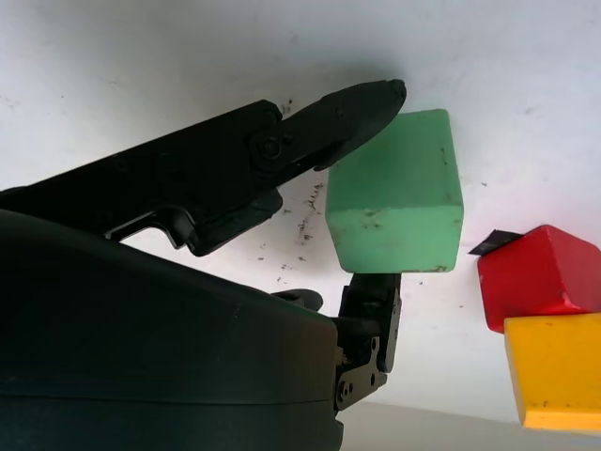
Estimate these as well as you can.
The spot at pixel (359, 416) sits seventy-two centimetres from the camera.
From the lens, the green block seen at (394, 201) is about twelve centimetres away.
From the viewpoint of this photo, the spot at pixel (205, 96) is fifteen centimetres away.
From where the picture was taken, the spot at pixel (285, 106) is about fifteen centimetres away.
Along the camera's viewing axis, the spot at pixel (98, 183) is seven centimetres out.
Between the spot at pixel (245, 123) and the spot at pixel (499, 174), the nearer to the camera turns out to be the spot at pixel (245, 123).
